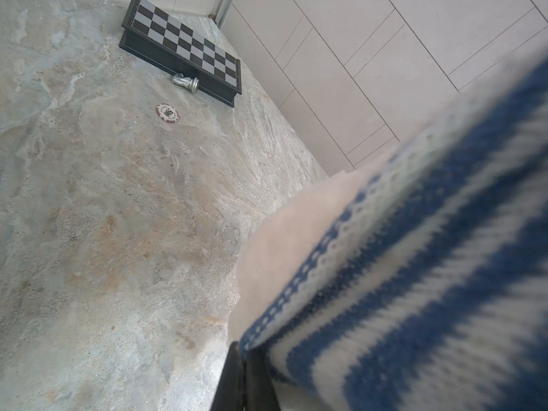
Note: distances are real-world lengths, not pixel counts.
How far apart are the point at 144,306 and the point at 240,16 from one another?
0.782 m

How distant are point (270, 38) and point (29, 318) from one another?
0.779 metres

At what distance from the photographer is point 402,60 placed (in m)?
0.590

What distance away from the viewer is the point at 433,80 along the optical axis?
58.1 centimetres

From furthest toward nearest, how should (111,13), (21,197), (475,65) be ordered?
1. (475,65)
2. (111,13)
3. (21,197)

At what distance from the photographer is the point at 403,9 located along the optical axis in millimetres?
558

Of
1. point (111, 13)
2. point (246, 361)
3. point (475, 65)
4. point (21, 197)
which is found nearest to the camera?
point (246, 361)

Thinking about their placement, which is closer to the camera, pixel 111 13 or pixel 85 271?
pixel 85 271

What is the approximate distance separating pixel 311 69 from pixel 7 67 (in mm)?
632

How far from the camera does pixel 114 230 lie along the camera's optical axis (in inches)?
11.08

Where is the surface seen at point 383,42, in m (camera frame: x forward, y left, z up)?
(0.593, -0.243, 0.346)

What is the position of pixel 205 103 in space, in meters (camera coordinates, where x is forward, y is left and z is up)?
(0.508, 0.154, 0.208)

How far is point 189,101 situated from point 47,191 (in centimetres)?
30.5

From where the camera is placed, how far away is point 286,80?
0.724m

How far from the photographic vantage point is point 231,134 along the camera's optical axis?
51.5cm

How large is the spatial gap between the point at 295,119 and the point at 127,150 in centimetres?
53.4

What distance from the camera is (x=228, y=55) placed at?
1.895ft

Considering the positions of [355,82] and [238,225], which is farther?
[355,82]

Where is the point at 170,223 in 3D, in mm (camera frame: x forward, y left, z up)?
(335, 158, -26)

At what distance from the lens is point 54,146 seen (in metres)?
0.279

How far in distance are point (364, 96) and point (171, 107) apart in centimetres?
48.3

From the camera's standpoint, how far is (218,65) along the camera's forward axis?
1.749ft

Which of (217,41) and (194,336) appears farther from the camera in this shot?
(217,41)
